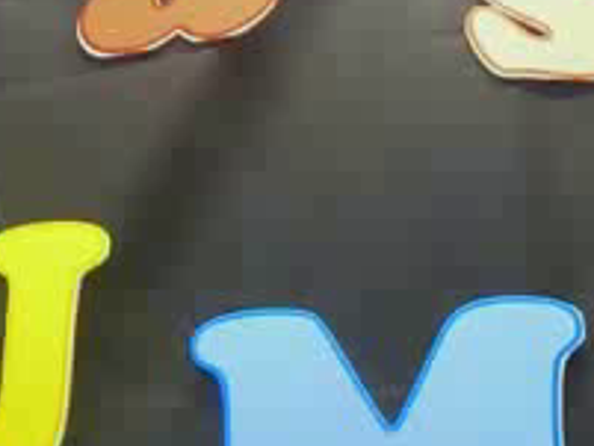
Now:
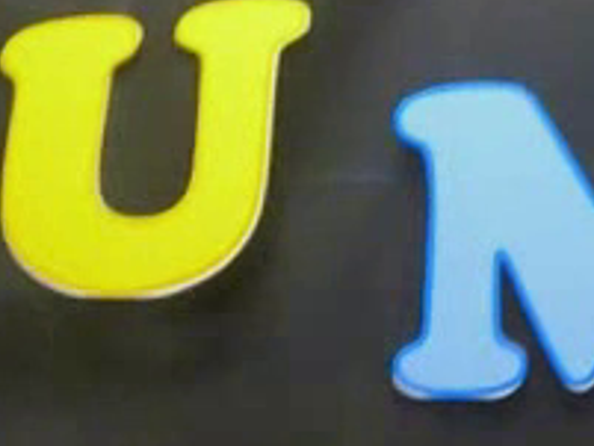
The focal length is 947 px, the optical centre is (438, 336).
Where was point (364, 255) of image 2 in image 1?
out of view
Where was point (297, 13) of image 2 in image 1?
[97, 239]
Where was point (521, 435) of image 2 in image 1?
out of view
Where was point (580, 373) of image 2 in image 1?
out of view
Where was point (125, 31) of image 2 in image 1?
out of view
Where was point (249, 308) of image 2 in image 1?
out of view
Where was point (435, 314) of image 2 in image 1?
out of view
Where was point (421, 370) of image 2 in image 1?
out of view
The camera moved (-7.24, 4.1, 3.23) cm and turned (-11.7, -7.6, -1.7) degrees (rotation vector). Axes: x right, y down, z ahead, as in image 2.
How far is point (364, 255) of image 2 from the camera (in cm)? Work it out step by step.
Same point in image 1: out of view, so can't triangulate
Depth ≈ 81.9 cm
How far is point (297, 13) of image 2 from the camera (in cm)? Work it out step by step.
Same point in image 1: (97, 239)
Lens distortion: too large to triangulate
Depth ≈ 84.4 cm
